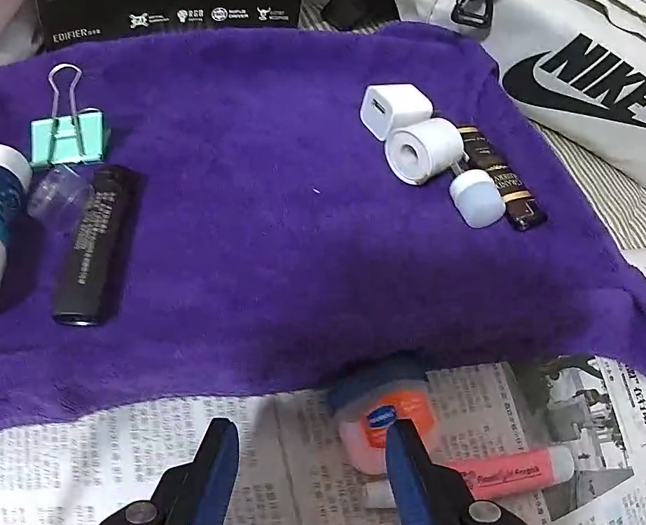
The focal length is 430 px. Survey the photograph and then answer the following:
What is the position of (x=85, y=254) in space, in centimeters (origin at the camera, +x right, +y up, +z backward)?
(-9.3, 0.6, -15.2)

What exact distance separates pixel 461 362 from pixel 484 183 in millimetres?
91

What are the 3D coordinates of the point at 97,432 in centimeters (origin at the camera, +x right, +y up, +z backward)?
(-8.0, -5.8, -12.8)

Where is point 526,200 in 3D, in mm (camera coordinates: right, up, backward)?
(111, 37, -216)

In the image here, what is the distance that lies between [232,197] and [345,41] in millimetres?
139

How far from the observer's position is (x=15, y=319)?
0.141 meters

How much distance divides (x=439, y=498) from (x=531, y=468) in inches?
3.27

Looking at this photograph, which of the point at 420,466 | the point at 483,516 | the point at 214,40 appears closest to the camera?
the point at 483,516

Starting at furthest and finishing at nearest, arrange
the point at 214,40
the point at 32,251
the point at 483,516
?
the point at 214,40, the point at 32,251, the point at 483,516

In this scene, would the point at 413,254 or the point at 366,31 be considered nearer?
the point at 413,254

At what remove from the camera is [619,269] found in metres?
0.169

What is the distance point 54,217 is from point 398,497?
0.552ft

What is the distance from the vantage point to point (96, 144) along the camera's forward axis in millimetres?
193

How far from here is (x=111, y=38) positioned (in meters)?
0.281

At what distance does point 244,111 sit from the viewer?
0.770 feet

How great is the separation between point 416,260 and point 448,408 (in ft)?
0.221

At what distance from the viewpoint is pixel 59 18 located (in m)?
0.249

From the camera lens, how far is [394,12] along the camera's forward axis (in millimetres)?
369

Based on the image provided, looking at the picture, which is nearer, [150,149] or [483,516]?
[483,516]

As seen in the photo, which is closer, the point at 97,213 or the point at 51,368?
the point at 51,368

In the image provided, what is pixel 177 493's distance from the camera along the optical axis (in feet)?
0.252

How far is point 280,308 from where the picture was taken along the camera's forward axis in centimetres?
16.5

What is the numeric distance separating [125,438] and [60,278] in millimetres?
67
